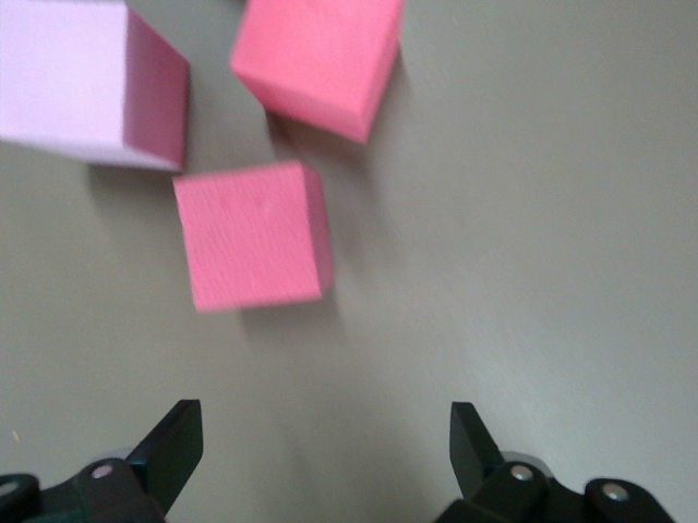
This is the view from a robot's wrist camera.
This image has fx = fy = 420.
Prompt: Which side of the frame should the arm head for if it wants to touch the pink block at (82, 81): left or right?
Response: left

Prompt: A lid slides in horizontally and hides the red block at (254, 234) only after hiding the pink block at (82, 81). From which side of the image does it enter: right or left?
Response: left

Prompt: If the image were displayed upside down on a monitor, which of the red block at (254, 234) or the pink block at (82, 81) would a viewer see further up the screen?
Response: the red block

